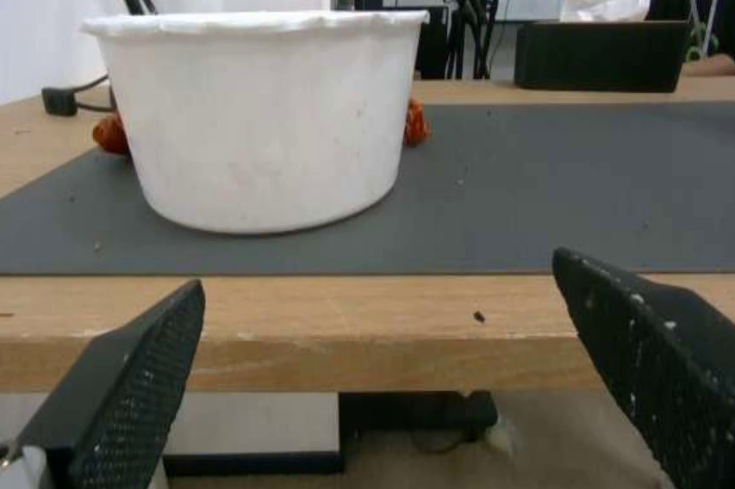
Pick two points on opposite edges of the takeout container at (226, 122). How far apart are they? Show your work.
Real span ≈ 17.4 cm
Edges: (124, 124), (404, 120)
Span in pixels = √((404 - 124)² + (124 - 120)²) = 280 px
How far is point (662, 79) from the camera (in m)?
0.633
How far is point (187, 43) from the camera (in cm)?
19.9
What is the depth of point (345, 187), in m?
0.252
